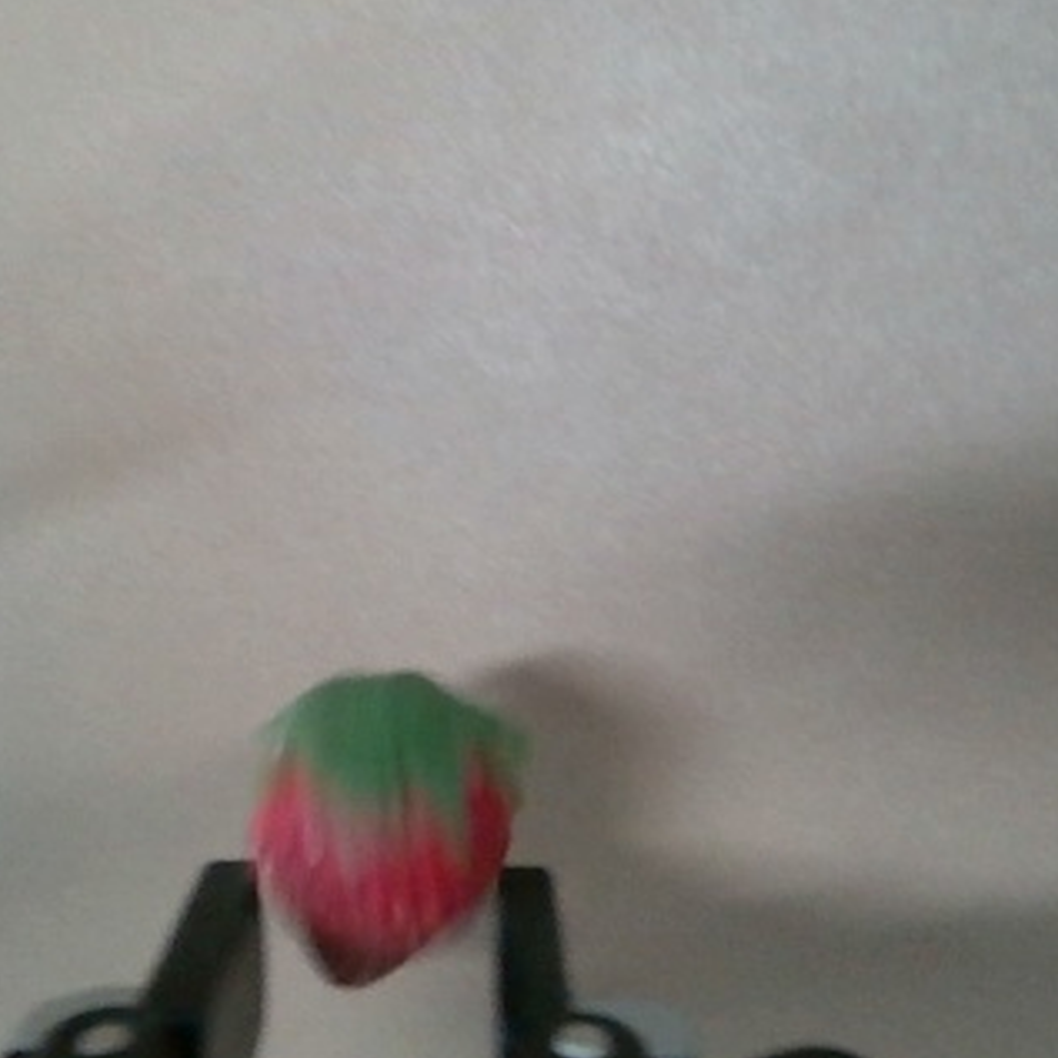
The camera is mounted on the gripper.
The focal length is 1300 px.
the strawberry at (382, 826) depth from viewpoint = 0.142 m
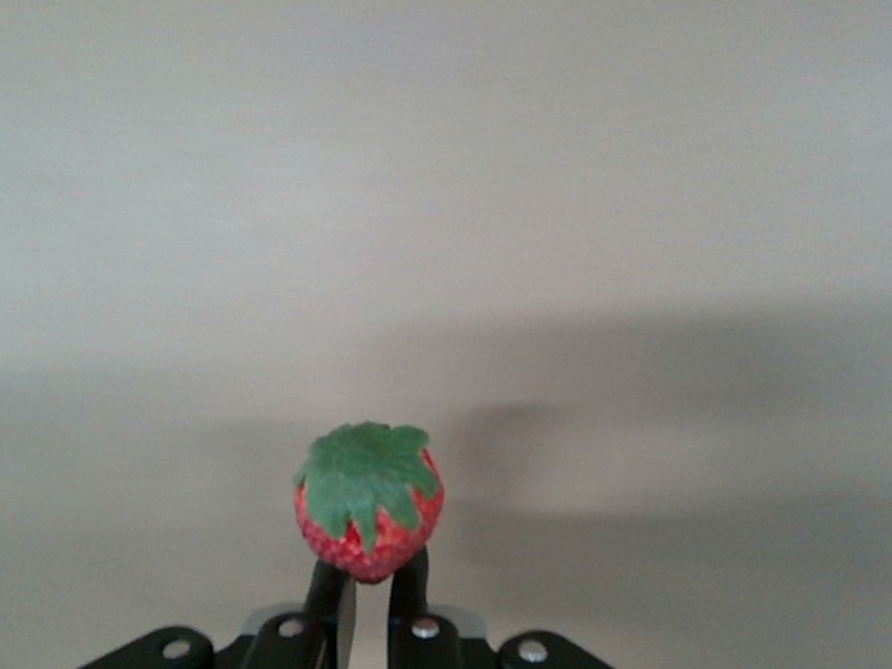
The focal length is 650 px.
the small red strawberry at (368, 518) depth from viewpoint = 0.129 m
